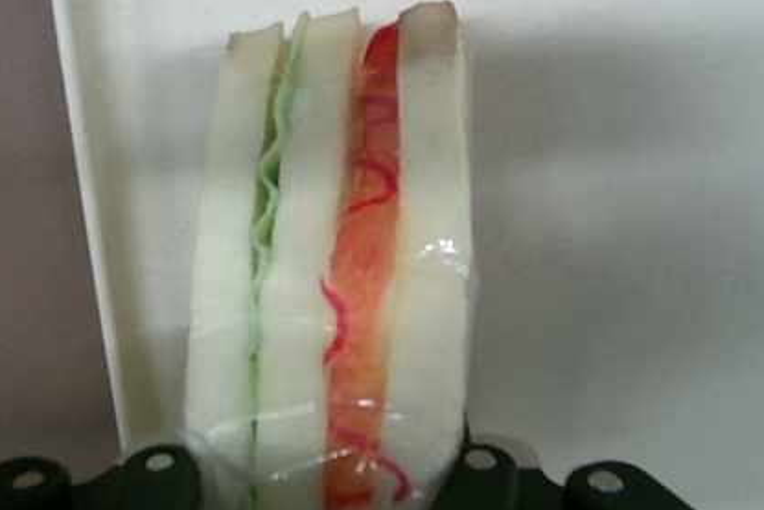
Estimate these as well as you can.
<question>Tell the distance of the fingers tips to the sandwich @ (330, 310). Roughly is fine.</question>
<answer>About 6 cm straight-line.</answer>
